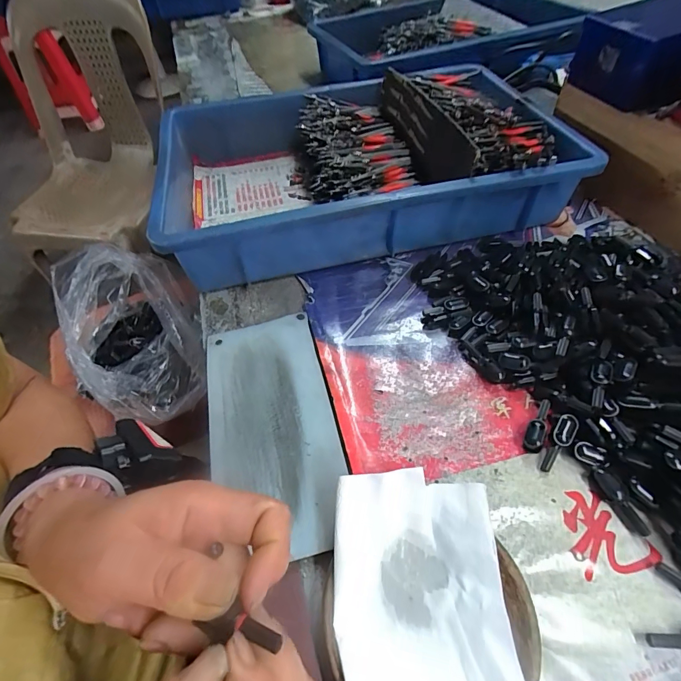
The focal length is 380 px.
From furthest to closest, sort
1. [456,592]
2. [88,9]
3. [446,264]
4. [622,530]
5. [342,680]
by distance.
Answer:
[88,9]
[446,264]
[622,530]
[456,592]
[342,680]

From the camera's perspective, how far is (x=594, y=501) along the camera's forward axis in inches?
10.06

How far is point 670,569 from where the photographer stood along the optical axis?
0.225 metres

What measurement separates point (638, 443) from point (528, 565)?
111 millimetres

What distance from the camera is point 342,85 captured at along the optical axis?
0.524 m

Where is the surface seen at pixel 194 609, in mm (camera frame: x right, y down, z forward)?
(-56, 103, 147)

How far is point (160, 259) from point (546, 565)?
1.770ft

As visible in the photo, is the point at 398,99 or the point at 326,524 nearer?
the point at 326,524

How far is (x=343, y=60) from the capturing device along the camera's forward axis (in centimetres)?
65.2

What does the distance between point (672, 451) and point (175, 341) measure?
1.603ft

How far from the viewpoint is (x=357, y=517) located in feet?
0.757

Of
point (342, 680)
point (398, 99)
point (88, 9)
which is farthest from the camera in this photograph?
point (88, 9)

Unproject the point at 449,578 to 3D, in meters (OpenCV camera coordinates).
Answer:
(0.064, 0.140, 0.226)

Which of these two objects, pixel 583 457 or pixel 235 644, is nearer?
pixel 235 644

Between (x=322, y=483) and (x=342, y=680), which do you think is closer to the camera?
(x=342, y=680)

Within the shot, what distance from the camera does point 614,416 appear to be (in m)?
0.261

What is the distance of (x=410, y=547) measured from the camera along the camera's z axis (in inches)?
9.19

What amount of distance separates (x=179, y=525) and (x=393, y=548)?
0.414ft

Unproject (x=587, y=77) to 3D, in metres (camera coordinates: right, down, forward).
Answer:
(0.263, -0.281, 0.410)

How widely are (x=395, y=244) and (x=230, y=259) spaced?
0.167 m

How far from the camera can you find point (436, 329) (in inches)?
13.68

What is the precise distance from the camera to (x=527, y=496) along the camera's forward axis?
0.846 feet

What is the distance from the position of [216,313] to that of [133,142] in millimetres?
1045
